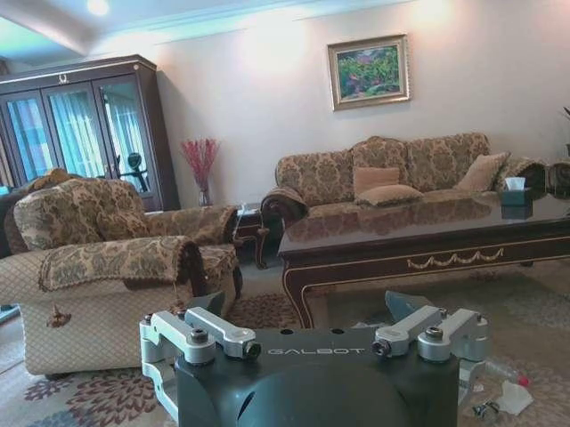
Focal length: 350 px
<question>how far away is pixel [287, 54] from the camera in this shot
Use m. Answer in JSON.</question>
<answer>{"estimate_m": 3.60}</answer>
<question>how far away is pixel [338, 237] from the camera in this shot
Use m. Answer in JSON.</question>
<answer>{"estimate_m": 1.82}</answer>
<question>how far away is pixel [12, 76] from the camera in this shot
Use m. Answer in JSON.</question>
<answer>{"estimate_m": 3.33}</answer>
